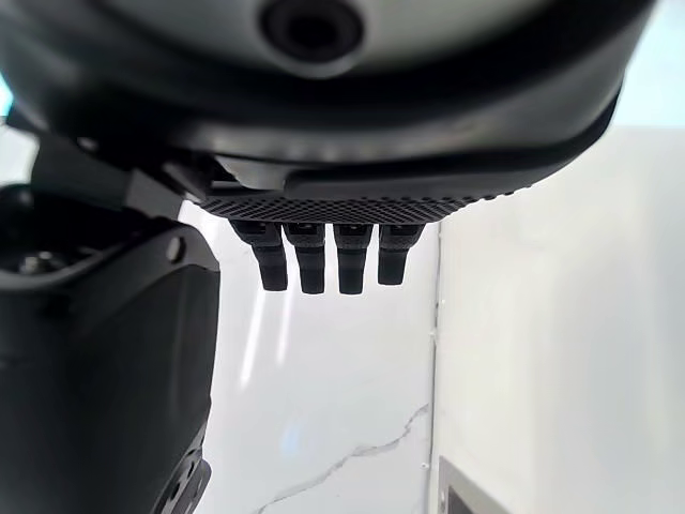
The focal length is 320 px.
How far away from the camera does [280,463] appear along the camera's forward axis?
0.504 metres

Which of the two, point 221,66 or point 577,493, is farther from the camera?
point 577,493

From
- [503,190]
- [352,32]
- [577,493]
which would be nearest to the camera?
[352,32]

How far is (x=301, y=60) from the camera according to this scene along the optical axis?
4.4 centimetres

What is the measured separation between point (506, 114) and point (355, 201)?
34mm

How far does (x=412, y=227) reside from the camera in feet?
0.387

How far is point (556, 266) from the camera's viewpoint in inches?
10.55

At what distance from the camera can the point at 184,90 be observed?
45 millimetres

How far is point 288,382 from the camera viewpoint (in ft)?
1.735

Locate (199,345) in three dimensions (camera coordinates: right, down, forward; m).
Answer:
(-0.034, 0.018, 0.079)

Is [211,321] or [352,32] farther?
[211,321]

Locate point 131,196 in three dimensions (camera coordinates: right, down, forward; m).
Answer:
(-0.037, -0.013, 0.057)

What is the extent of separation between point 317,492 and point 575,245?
493 mm

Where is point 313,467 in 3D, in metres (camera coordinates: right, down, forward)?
(-0.044, 0.308, 0.511)

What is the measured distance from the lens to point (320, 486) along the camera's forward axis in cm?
50.7

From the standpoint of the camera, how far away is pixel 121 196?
0.056m

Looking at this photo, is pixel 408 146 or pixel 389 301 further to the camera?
pixel 389 301

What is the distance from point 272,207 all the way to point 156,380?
0.148 ft

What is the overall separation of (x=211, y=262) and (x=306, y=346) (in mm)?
484

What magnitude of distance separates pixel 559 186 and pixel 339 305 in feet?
1.239

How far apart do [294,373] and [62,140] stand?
51.9 cm

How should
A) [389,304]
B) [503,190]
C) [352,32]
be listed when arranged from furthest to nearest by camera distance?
[389,304], [503,190], [352,32]

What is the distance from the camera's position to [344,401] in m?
0.541
